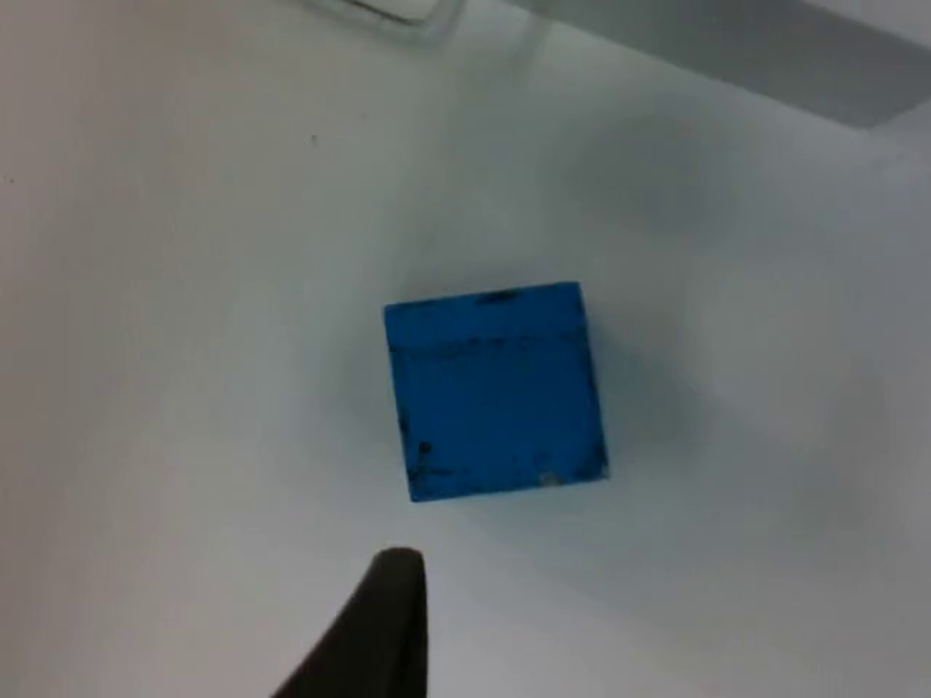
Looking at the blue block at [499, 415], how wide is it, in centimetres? 4.8 cm
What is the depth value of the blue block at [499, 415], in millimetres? 211 mm
